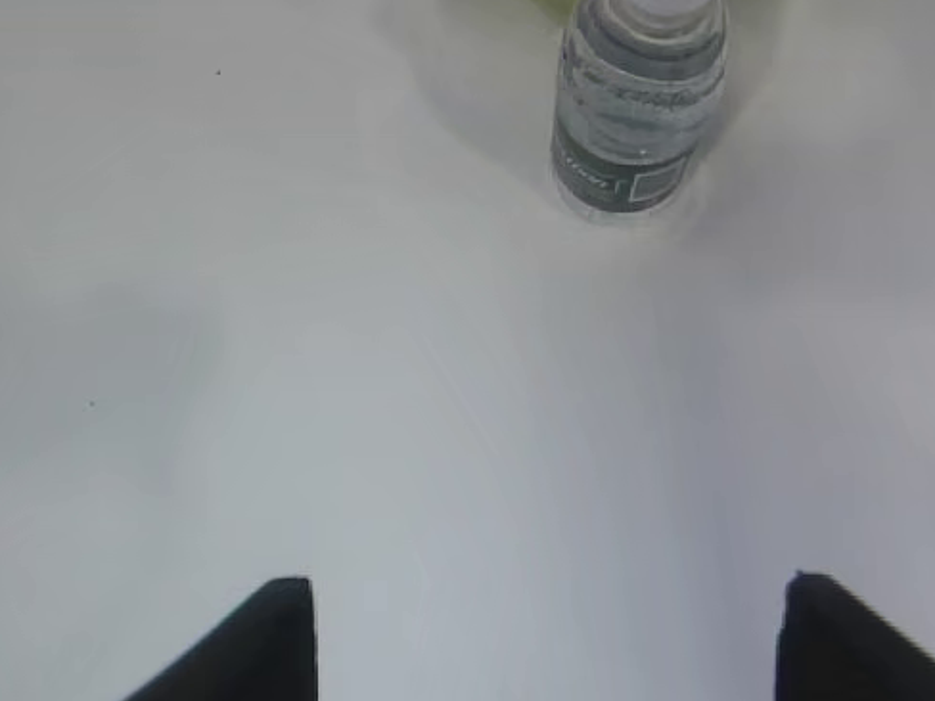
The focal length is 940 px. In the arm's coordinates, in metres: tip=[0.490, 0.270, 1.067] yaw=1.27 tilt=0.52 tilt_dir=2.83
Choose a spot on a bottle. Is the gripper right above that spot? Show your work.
Bottle: at (644, 48)
Spot straight below the gripper: (532, 571)
Offset right in the image ≈ 0.033 m
Offset up in the image ≈ 0.166 m
Image right, in the arm's axes = (cos(yaw), sin(yaw)) = (cos(1.27), sin(1.27)) = (0.296, 0.955)
Image up, in the arm's axes = (-sin(yaw), cos(yaw)) = (-0.955, 0.296)
Move = offset right × image right + offset up × image up = 0.033 × (0.296, 0.955) + 0.166 × (-0.955, 0.296) = (-0.149, 0.081) m
Goal = tip + move = (0.490, 0.270) + (-0.149, 0.081) = (0.341, 0.351) m
Length of the move = √((-0.149)² + 0.081²) = 0.170 m
Lined up (within 0.02 m)? 0.170 ≥ 0.02, so no
